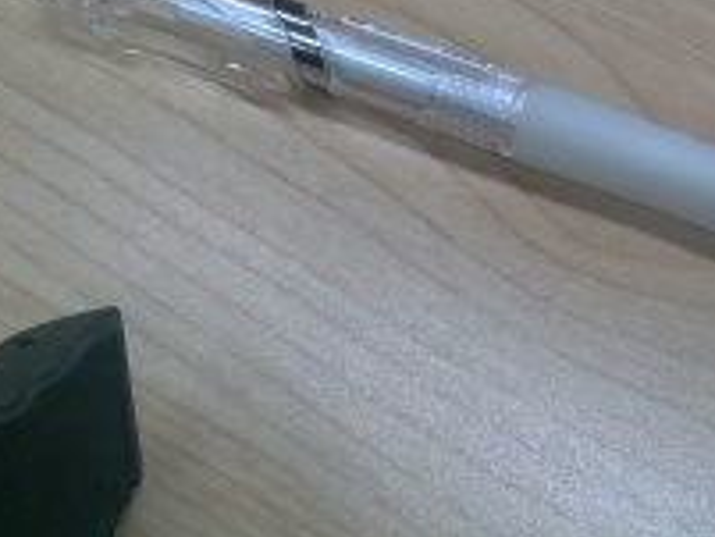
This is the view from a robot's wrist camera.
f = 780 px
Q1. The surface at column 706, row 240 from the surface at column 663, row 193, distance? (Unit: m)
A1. ~0.01 meters

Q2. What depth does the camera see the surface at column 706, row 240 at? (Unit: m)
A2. ~0.11 meters

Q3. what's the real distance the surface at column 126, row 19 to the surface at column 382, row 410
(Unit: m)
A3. ~0.08 meters

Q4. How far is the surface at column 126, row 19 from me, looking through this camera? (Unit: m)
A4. ~0.13 meters

